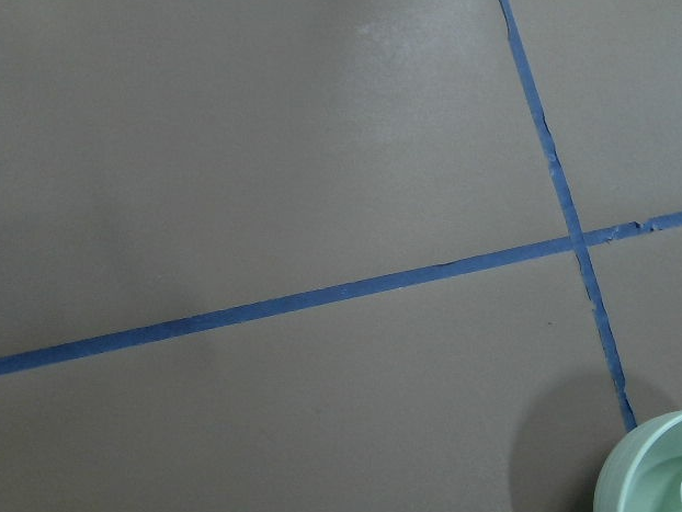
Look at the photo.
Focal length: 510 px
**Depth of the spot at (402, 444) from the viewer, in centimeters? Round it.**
31 cm

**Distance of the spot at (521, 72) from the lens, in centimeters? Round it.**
37 cm

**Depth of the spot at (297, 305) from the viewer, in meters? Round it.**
0.32 m

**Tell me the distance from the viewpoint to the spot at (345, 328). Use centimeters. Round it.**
32 cm

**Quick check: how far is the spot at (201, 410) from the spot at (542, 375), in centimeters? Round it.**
22 cm

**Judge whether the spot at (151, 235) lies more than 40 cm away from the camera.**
no

